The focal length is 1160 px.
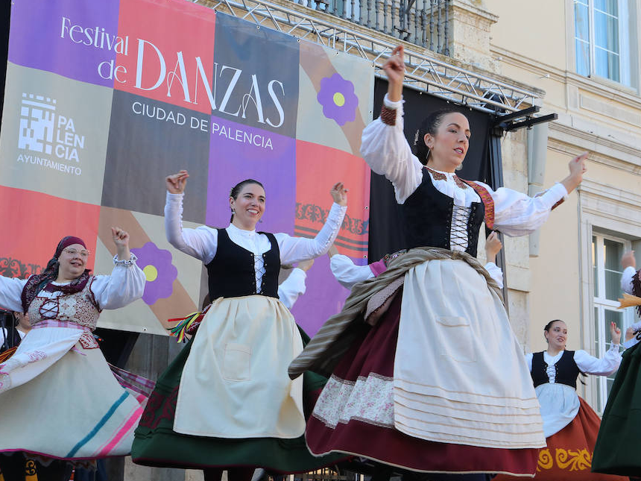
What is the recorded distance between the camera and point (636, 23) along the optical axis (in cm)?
1351

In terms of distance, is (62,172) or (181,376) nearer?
(181,376)

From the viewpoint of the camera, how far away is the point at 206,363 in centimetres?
504

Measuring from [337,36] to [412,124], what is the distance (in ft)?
3.42

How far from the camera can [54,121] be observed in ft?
23.9

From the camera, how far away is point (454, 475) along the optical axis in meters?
4.36

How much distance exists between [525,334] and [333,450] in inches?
280

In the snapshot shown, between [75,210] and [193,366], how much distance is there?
8.58 ft

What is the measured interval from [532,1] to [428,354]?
29.4 ft

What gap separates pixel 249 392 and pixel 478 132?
593cm

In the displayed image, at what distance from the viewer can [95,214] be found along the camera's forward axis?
7.46m

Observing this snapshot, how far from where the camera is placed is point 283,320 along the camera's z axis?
5.23 m

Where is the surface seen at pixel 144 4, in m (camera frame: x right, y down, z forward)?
(-1.19, -1.60, 7.91)

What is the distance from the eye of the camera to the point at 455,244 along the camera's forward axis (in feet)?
15.1

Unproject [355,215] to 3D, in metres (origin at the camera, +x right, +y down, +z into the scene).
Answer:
(0.27, -0.19, 8.89)

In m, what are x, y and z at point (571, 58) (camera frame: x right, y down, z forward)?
(2.75, -2.00, 12.65)

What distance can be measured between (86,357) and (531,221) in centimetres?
230

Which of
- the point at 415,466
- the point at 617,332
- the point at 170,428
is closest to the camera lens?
the point at 415,466

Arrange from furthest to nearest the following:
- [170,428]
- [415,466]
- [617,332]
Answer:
[617,332] > [170,428] > [415,466]

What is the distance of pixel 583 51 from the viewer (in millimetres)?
13041

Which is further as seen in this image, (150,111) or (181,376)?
(150,111)

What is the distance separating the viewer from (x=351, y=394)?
435 centimetres

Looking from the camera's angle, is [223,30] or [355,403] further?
[223,30]
